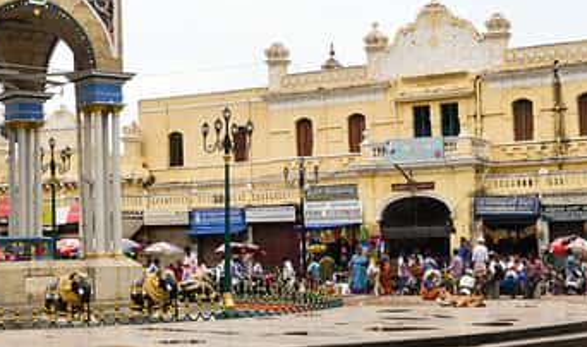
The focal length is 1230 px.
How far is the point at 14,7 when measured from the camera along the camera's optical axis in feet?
65.8

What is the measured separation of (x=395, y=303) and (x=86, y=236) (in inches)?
311

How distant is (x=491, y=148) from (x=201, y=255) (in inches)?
428

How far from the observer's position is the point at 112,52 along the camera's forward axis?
67.8 ft

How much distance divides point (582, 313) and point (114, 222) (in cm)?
749

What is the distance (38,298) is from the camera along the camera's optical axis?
63.5 feet

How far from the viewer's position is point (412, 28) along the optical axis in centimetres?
4178

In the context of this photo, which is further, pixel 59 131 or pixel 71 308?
pixel 59 131

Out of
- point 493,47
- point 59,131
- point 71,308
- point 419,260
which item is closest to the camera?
point 71,308

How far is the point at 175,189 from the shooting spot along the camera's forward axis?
4424 centimetres

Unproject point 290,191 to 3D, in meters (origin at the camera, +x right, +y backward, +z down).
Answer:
(-0.09, -41.06, 0.59)

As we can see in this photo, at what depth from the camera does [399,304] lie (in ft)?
79.9

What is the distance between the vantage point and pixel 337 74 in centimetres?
4346

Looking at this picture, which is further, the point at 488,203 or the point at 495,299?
the point at 488,203

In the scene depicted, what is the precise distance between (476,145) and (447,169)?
131 cm

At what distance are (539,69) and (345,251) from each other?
8568 millimetres

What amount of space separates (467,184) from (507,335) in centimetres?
2282

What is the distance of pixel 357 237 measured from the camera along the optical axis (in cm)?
3996

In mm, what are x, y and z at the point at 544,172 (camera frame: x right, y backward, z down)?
(7463, -37080, -45)

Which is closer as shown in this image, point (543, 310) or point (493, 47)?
point (543, 310)

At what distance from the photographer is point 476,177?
38.0m

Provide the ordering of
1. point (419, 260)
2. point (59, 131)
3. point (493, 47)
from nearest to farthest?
point (419, 260), point (493, 47), point (59, 131)

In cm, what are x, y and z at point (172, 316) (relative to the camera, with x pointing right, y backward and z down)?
(-186, -1895, 220)
